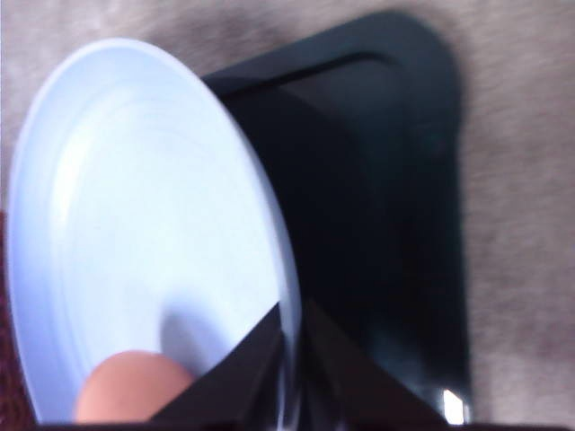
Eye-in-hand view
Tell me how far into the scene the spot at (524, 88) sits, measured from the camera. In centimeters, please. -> 10.3 centimeters
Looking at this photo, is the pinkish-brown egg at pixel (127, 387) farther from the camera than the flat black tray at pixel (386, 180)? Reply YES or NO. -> YES
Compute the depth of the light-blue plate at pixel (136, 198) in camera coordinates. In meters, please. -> 0.180 meters
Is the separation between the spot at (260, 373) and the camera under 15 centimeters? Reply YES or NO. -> YES
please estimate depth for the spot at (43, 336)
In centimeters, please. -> 21.9 centimeters
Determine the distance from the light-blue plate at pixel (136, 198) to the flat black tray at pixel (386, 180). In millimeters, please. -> 114 millimeters
